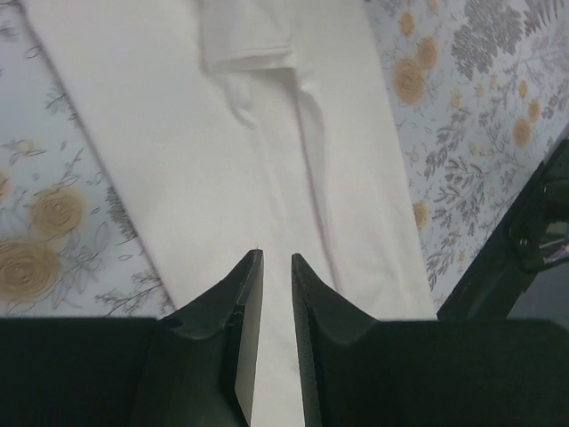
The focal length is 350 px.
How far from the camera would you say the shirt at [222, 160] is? 10.6 inches
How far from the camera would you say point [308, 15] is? 11.5 inches
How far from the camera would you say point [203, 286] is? 10.7 inches
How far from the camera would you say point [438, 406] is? 1.1 inches
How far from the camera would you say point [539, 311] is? 20.8 inches
